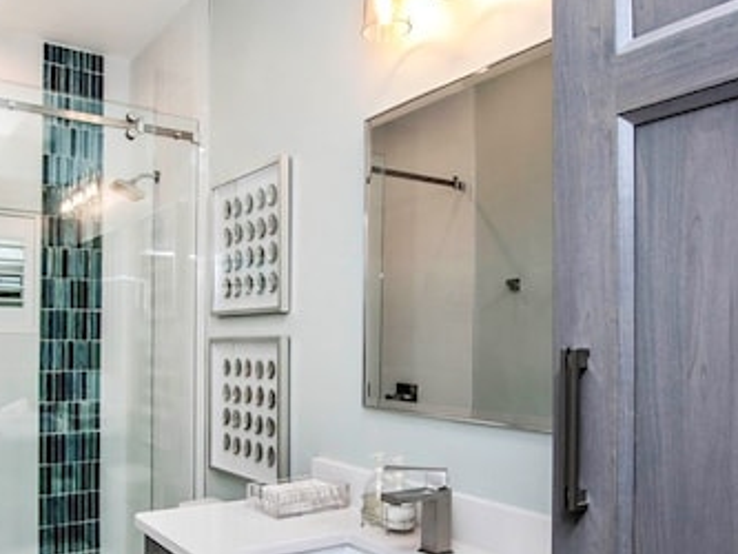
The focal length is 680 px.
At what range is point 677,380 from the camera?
0.62m

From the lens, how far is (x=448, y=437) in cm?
154

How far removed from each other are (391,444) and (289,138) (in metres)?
0.99

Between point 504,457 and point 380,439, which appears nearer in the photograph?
point 504,457

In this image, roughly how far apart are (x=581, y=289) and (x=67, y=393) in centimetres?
221

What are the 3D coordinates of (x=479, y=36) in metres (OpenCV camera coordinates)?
(0.22, -0.50, 1.57)

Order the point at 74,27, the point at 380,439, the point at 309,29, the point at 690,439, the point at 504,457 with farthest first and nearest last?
1. the point at 74,27
2. the point at 309,29
3. the point at 380,439
4. the point at 504,457
5. the point at 690,439

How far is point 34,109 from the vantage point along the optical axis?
236cm

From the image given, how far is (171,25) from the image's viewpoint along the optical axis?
9.52 ft

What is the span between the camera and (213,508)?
1640 mm

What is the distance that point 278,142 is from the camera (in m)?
2.18

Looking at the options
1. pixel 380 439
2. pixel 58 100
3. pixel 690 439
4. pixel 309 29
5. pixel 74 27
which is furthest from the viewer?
pixel 74 27

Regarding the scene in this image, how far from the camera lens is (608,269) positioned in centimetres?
66

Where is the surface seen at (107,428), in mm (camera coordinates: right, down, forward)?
(-1015, 587, 2481)

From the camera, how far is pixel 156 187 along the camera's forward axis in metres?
2.65

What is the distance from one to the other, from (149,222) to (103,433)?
2.78ft

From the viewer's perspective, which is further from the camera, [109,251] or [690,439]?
[109,251]

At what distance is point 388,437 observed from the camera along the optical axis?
169cm

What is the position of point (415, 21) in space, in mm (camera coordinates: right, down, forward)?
(97, -596, 1723)

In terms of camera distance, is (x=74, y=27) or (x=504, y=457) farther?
(x=74, y=27)

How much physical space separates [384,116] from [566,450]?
1246 millimetres

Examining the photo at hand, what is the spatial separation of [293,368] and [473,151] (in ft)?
2.72

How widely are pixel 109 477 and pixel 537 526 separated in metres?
1.77
